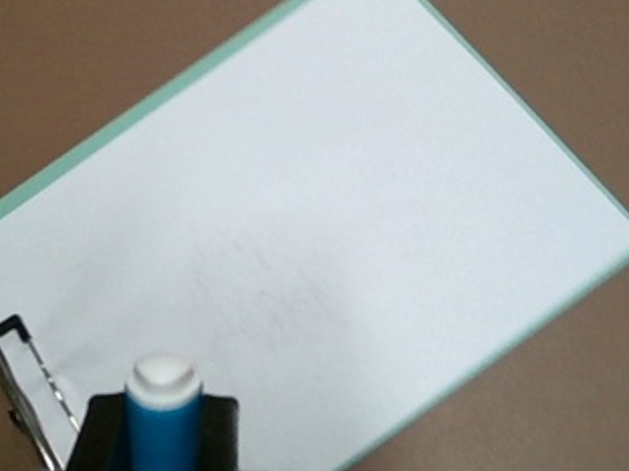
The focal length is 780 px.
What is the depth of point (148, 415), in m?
0.14
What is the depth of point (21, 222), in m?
0.44
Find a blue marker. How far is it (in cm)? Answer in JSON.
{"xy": [162, 391], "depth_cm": 13.9}
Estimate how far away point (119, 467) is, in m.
0.14
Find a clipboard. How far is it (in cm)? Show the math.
Pixel: (331, 216)
Edges: (30, 433), (515, 93)
Size in the image = sqrt((515 - 30)^2 + (433 - 93)^2) = 592 px
True size ≈ 30.5 cm
Distance = focal length * true size / size in the image = 780 * 30.5 / 592 = 40.2 cm
